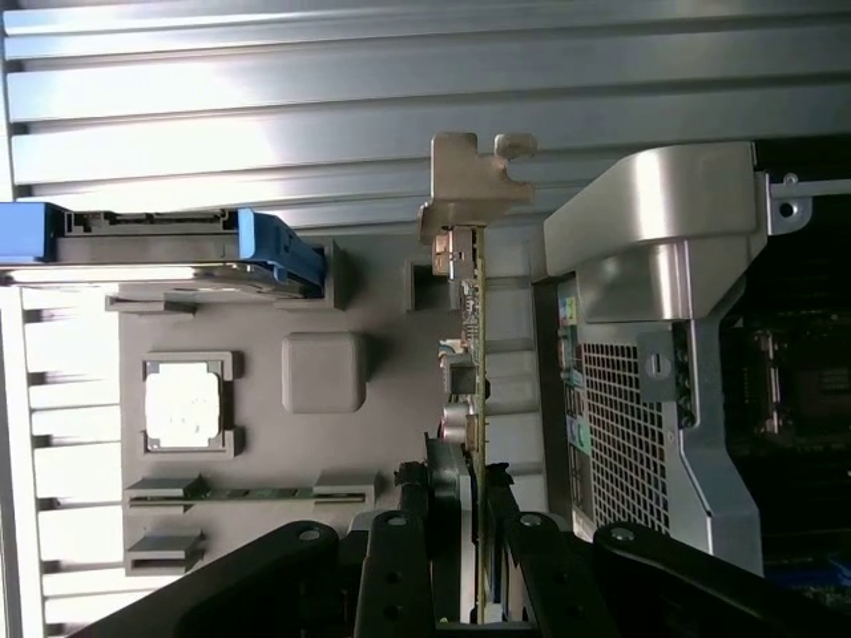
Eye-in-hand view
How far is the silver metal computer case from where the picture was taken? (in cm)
Depth: 17.7cm.
